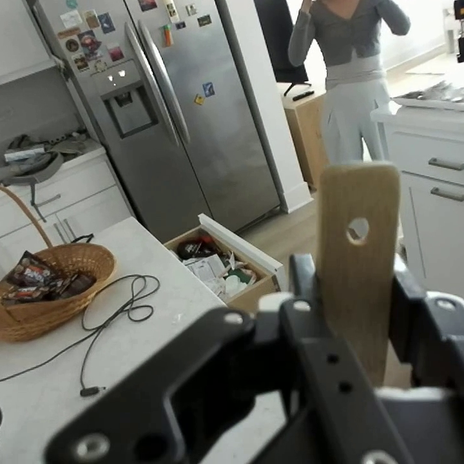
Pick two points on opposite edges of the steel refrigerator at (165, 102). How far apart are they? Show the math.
Real span ≈ 89.8 cm
Endpoints: (95, 129), (239, 75)
Span in the image = sqrt((239 - 95)^2 + (129 - 75)^2) = 154 px
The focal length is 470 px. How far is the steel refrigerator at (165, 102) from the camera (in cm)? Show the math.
Distance = focal length * real span / span in the image = 470 * 89.8 / 154 = 274.1 cm
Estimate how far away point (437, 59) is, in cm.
462.6
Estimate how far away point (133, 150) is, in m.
2.66
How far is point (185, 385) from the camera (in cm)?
9.6
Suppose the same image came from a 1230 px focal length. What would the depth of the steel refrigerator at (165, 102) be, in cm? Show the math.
Distance = focal length * real span / span in the image = 1230 * 89.8 / 154 = 717.2 cm
